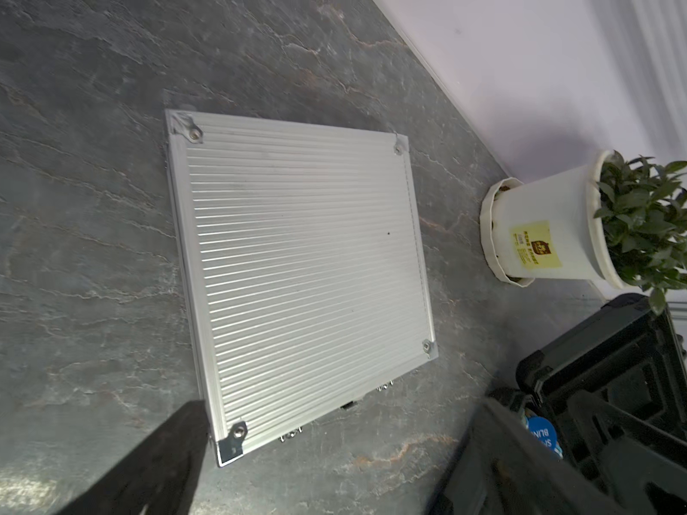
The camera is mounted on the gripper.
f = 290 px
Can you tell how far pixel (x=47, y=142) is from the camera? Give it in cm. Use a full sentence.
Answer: Relative to the camera, pixel (x=47, y=142) sits at a depth of 18.3 centimeters.
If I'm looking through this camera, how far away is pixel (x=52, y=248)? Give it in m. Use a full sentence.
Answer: Pixel (x=52, y=248) sits 0.181 meters from the camera.
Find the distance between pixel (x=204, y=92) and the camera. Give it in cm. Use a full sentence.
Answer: The range from the camera to pixel (x=204, y=92) is 24.0 centimeters.
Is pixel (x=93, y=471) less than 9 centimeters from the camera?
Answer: No
